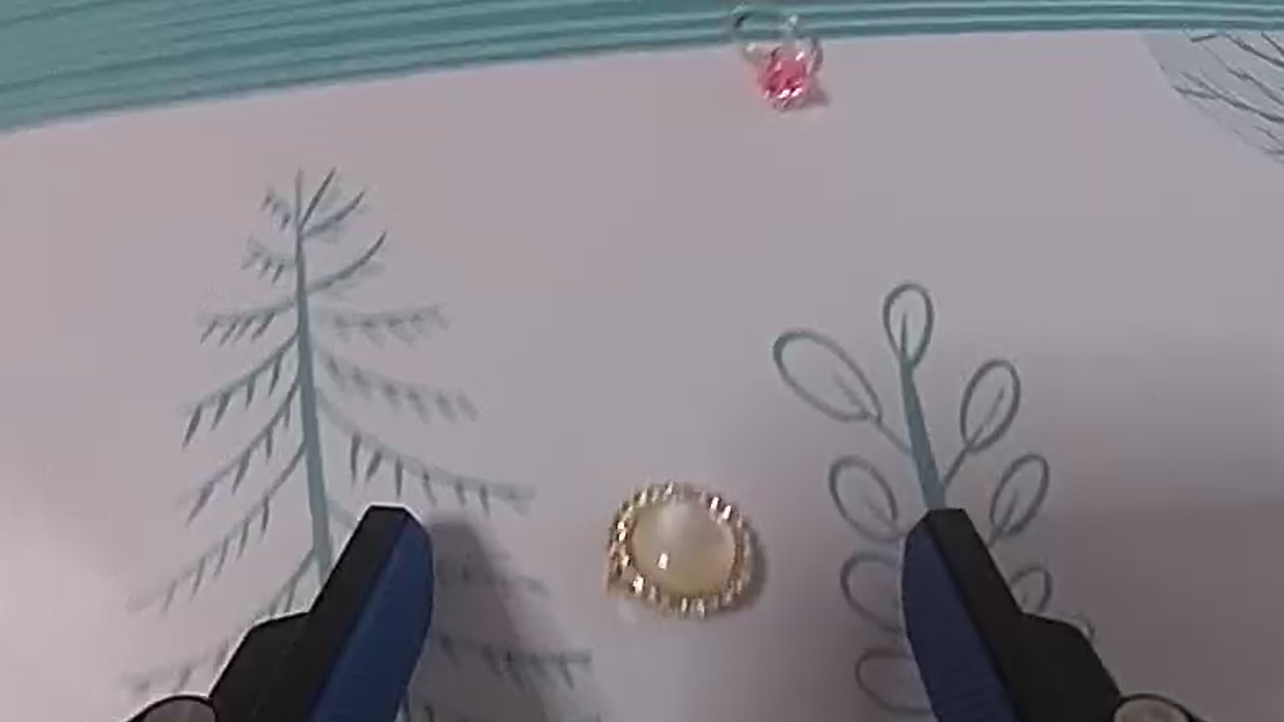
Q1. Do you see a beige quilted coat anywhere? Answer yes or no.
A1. No

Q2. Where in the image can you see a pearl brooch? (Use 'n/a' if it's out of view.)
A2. (683, 552)

